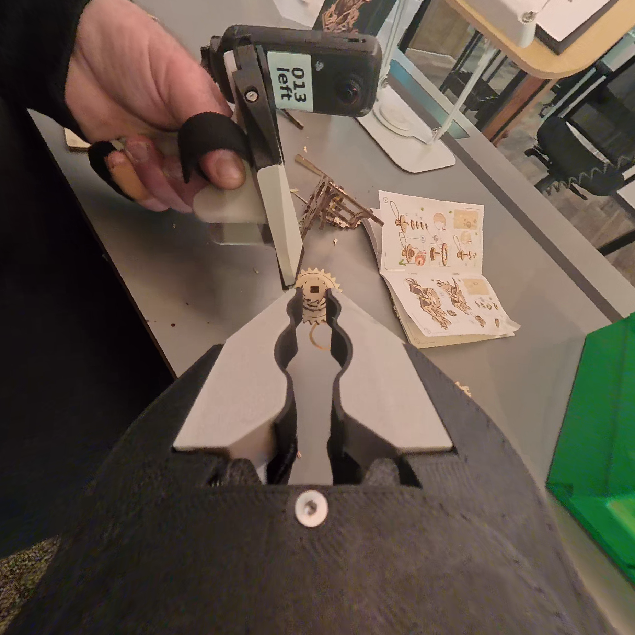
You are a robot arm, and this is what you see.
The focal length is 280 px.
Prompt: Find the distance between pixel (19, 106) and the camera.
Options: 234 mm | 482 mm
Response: 234 mm

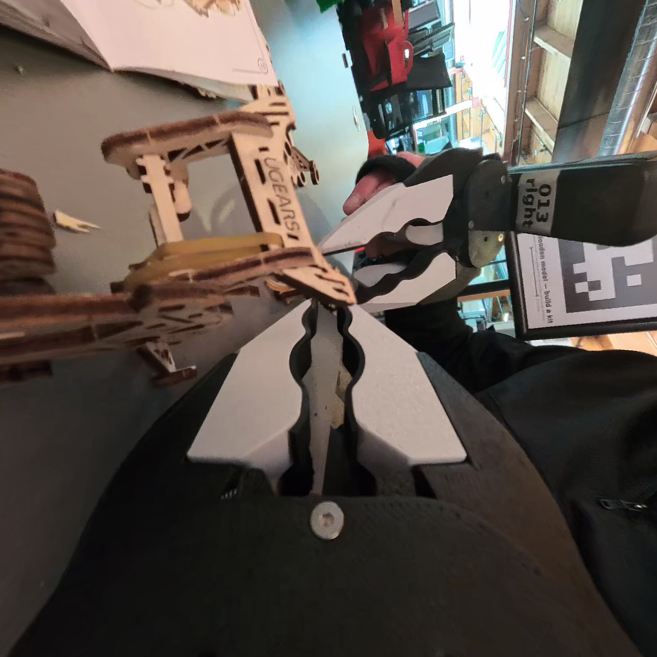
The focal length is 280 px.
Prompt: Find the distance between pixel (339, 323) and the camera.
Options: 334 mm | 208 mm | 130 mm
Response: 130 mm

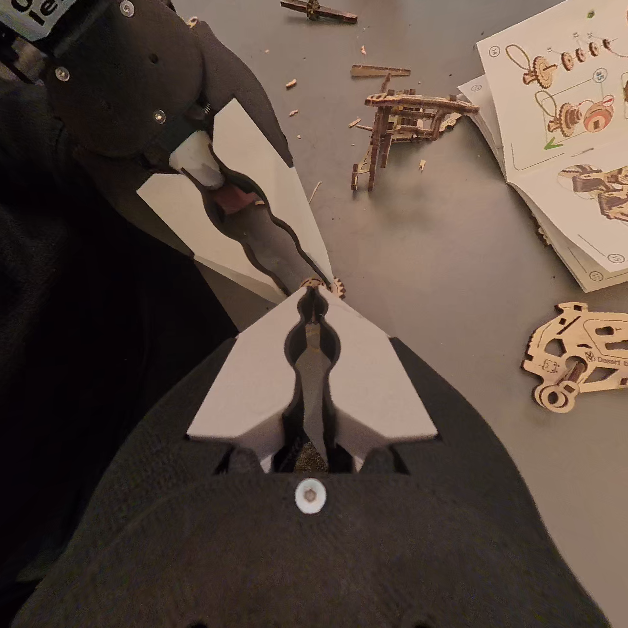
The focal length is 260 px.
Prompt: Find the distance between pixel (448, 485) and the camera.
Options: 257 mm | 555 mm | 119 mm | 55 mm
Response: 55 mm

